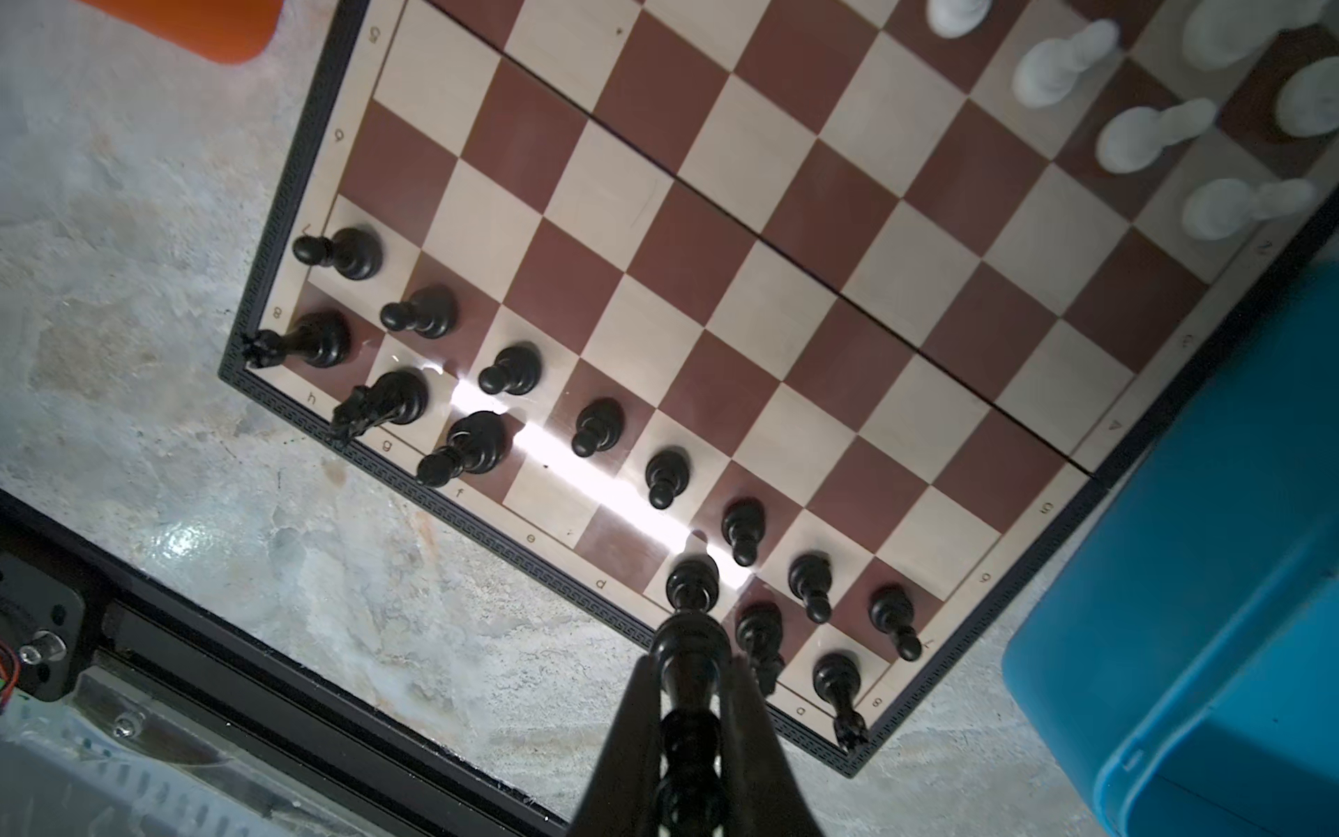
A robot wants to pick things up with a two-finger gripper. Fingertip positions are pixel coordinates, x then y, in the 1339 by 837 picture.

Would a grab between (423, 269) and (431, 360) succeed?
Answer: Yes

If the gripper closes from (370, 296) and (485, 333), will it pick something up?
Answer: Yes

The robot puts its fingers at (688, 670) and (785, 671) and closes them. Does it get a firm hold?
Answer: No

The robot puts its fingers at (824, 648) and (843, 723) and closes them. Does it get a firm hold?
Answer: Yes

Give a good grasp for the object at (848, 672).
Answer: [[787, 695], [887, 671]]

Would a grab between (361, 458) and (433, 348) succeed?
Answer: Yes

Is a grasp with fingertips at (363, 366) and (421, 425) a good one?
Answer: Yes

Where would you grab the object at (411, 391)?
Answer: [[374, 458], [412, 343]]

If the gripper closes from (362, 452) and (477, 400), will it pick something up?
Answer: No

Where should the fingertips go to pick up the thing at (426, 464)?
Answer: [[442, 398], [494, 495]]

